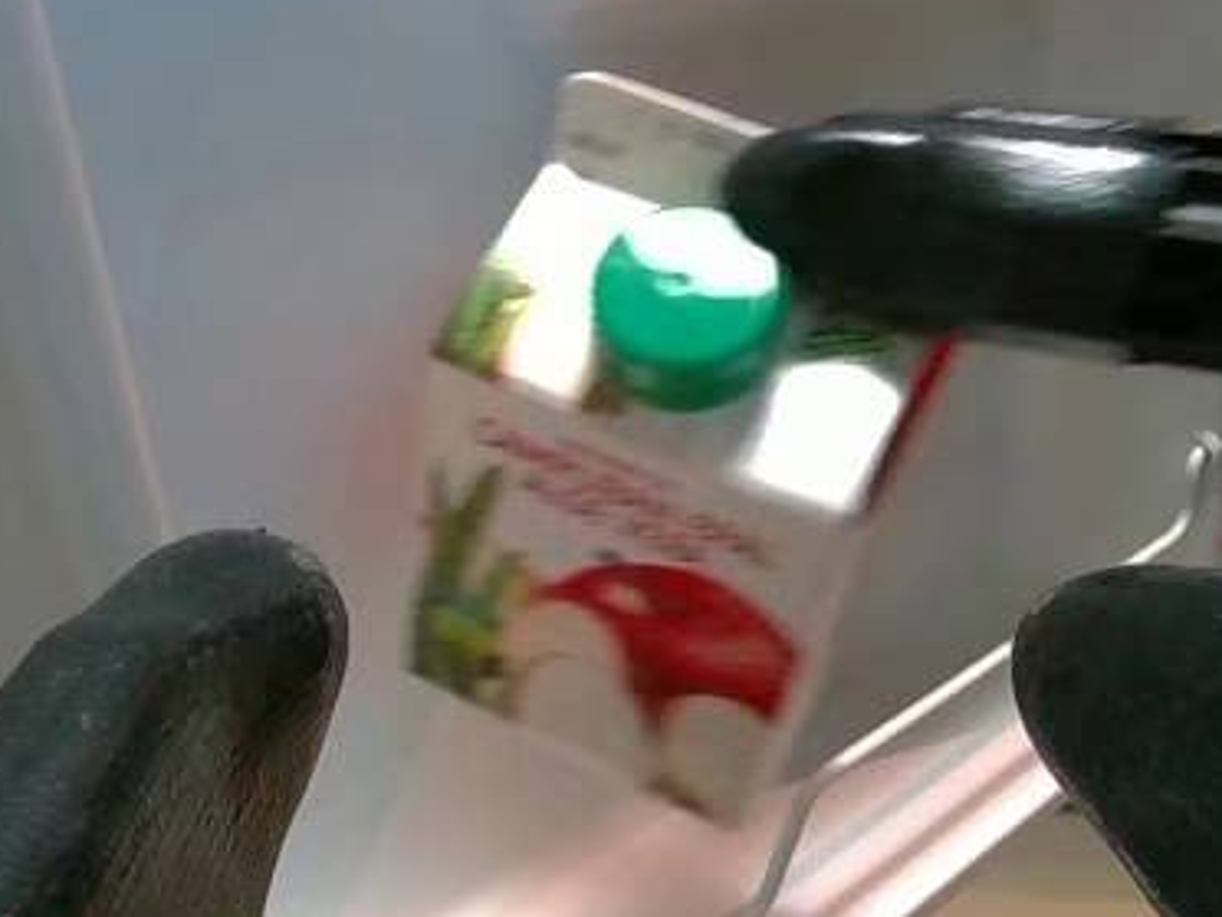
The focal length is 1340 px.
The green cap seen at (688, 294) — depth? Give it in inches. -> 7.6 in
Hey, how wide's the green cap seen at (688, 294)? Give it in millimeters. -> 28 mm
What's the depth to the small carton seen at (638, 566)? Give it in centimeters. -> 21.1 cm
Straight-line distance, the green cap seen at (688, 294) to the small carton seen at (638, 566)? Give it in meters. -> 0.045 m
